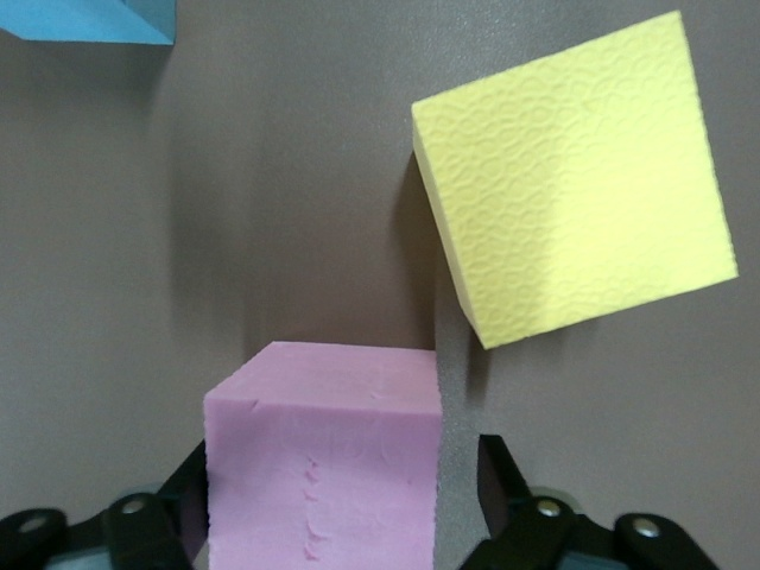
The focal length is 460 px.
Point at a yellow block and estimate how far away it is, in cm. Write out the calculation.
Location: (565, 163)
Endpoints: (541, 60), (612, 310)
Apparent span = √((612 - 541)² + (310 - 60)²) = 260 px
Actual span ≈ 5.9 cm
Distance from the camera = focal length × actual span / apparent span = 460 × 5.9 / 260 = 10.4 cm
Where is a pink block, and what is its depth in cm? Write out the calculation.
Location: (323, 432)
Endpoints: (207, 456), (437, 456)
Apparent span = 437 - 207 = 230 px
Actual span ≈ 6.1 cm
Distance from the camera = focal length × actual span / apparent span = 460 × 6.1 / 230 = 12.2 cm
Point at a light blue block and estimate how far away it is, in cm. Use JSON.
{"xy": [51, 20], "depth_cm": 15.1}
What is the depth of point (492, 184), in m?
0.11
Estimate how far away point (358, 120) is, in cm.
16.6
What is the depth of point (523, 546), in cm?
8.9
